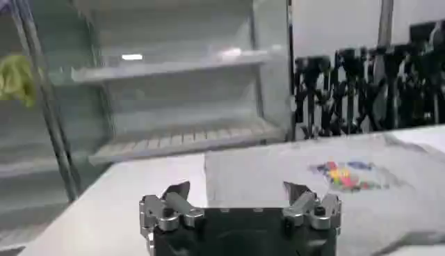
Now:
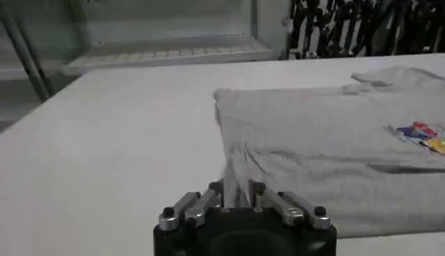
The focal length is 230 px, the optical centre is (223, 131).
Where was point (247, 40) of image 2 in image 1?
[255, 120]
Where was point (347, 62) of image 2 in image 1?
[350, 141]
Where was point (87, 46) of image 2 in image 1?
[111, 135]
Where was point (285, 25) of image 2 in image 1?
[288, 104]
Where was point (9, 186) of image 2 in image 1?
out of view
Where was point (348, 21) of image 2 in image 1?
[346, 96]
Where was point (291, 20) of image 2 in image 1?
[293, 99]
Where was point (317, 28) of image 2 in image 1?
[318, 105]
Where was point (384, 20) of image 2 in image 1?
[380, 92]
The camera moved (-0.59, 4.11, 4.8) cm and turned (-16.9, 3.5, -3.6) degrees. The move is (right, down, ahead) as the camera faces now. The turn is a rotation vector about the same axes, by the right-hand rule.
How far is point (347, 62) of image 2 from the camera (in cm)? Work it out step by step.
In image 1: (350, 141)
Lens distortion: small
Corrected for the turn = (350, 141) rotated by (16.9, -3.5, 3.6) degrees = (336, 80)
Shift in y = 80 − 62 = 18 px
Pixels from centre = 80 − 131 = -51 px
Depth = (focal length × move down − pixels from centre × move ahead) / shift = (230 × 4.11 − (-51) × 4.8) / 18 = (945.3 − (-244.8)) / 18 = 1190.1 / 18 = 66.1 cm
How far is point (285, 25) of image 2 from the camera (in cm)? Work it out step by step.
In image 1: (288, 104)
Lens distortion: small
Corrected for the turn = (288, 104) rotated by (16.9, -3.5, 3.6) degrees = (281, 36)
Shift in y = 36 − 25 = 11 px
Pixels from centre = 36 − 131 = -95 px
Depth = (focal length × move down − pixels from centre × move ahead) / shift = (230 × 4.11 − (-95) × 4.8) / 11 = (945.3 − (-456)) / 11 = 1401.3 / 11 = 127.4 cm
